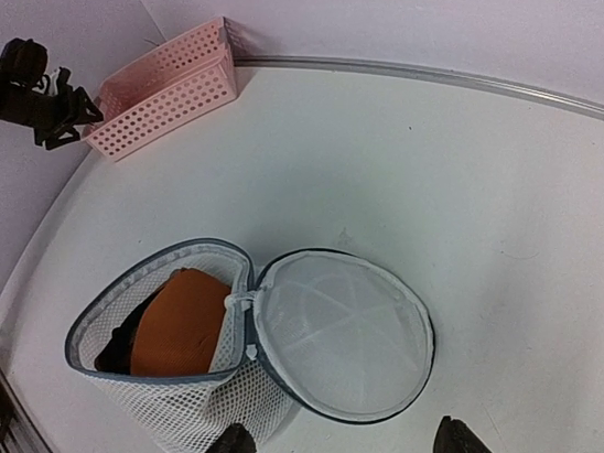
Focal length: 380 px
**Is the gripper more to the left than the orange bra at [180, 329] is?**
no

**if the hand moves 20 cm straight ahead, does it still fall short of the bag at [186, 409]**
no

**how far is the bag at [186, 409] off the gripper centerline, left or right?**
10.8 cm left

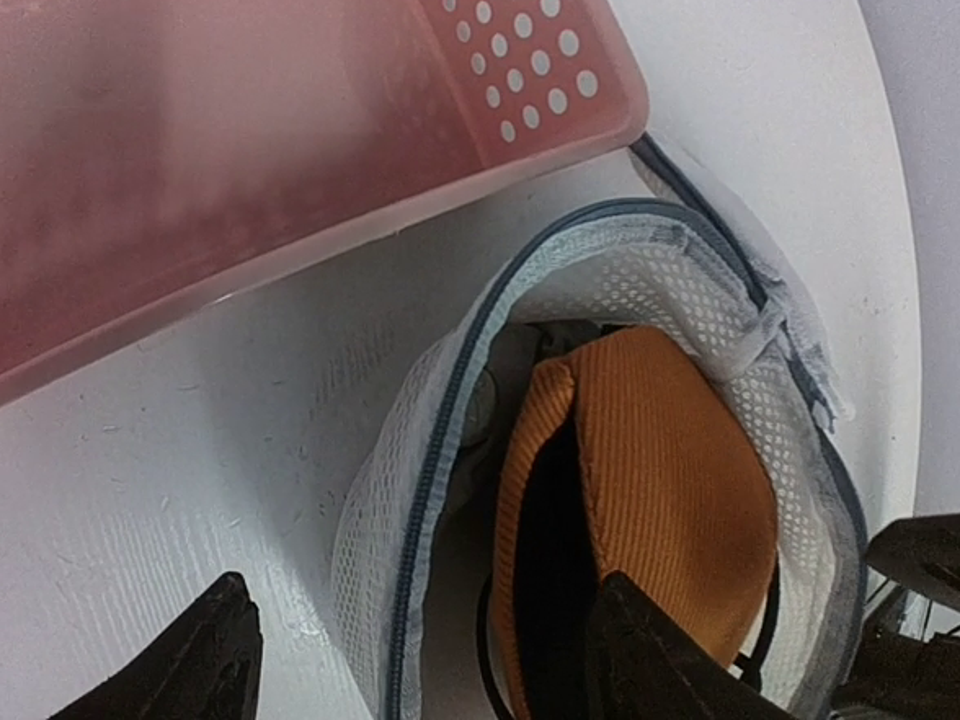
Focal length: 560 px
**Is the gripper more to the left than the bra at [675, 459] is?**
yes

**if the hand moves 1 cm straight ahead, does it still fall short of the bra at [675, 459]**
yes

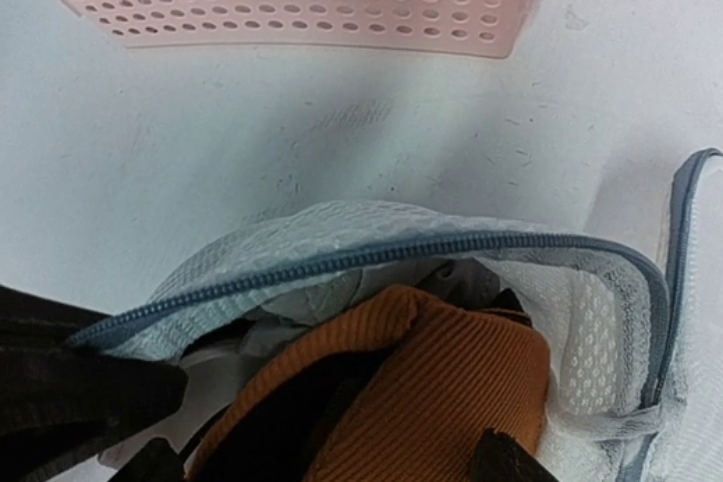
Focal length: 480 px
**Is the gripper more to the left than the orange ribbed bra at [428, 424] is?**
yes

